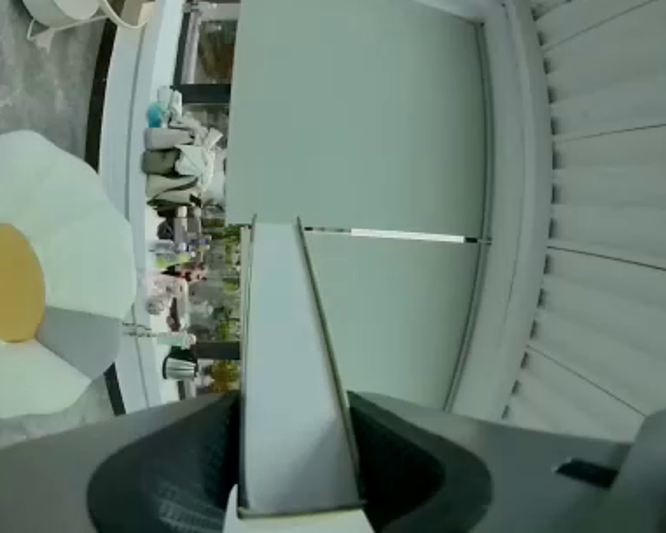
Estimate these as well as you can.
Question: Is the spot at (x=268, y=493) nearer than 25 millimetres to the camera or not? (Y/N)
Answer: N

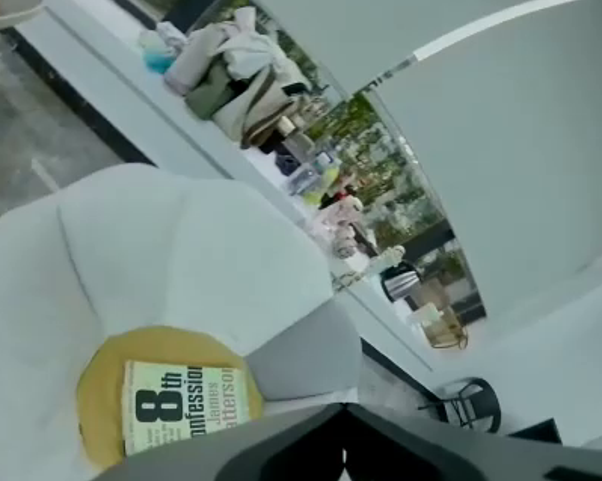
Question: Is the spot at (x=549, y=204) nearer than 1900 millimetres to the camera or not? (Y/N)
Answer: Y

